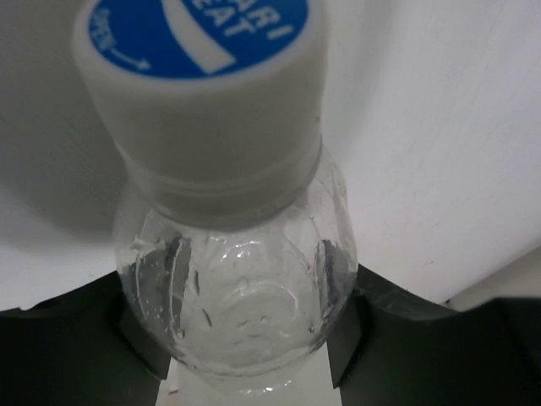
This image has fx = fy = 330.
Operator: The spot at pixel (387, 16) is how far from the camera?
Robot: 8.0 centimeters.
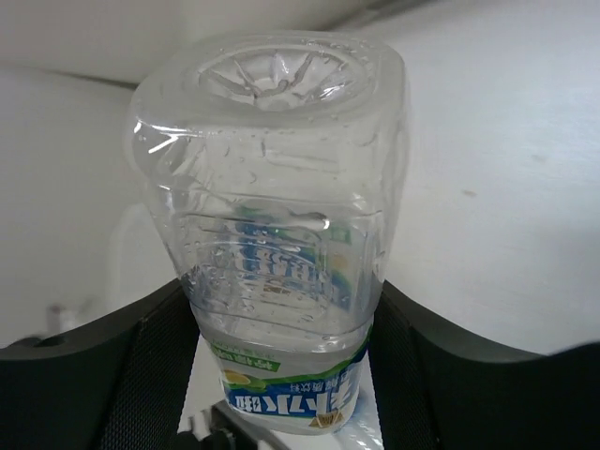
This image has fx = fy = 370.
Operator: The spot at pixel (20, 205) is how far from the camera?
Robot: 77.0 centimeters.
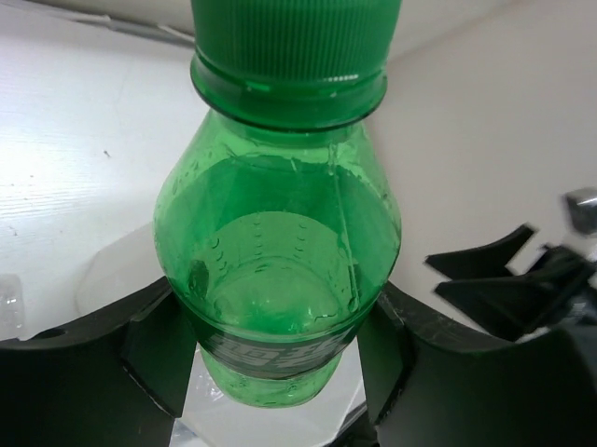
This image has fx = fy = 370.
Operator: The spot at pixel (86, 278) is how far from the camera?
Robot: 43.3 centimeters.
